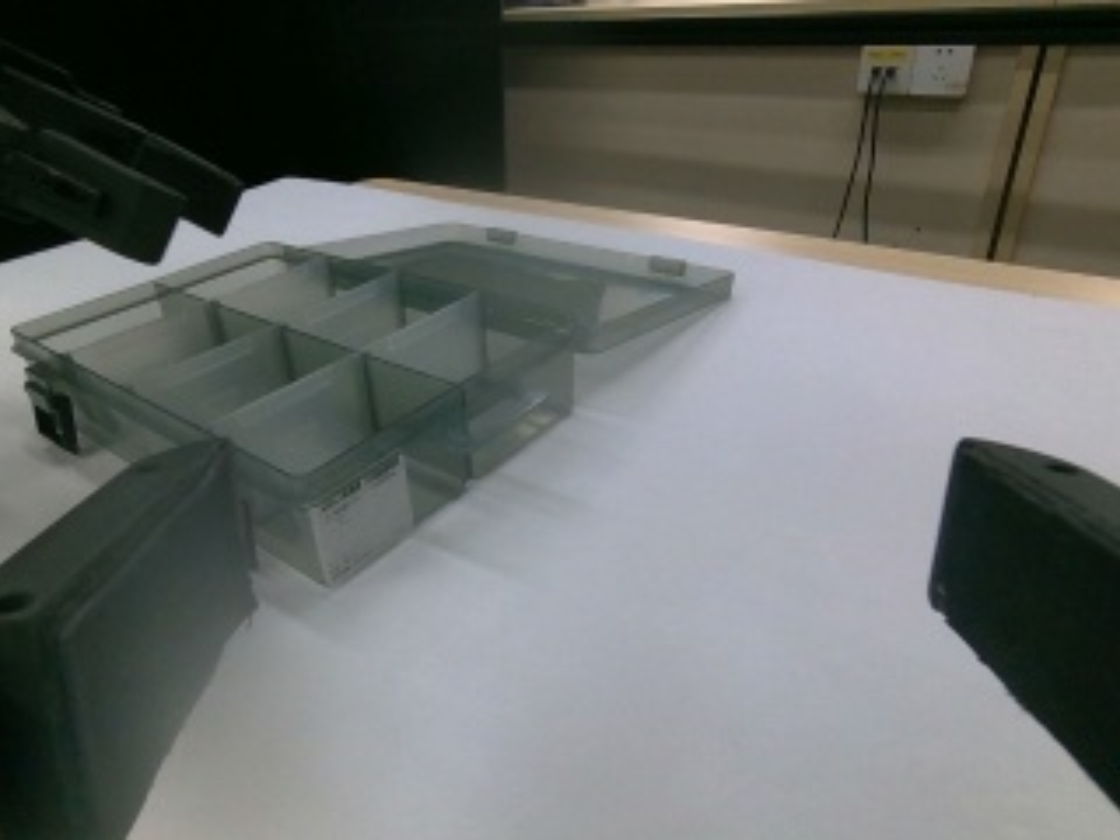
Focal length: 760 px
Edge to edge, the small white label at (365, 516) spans 0.033 metres.
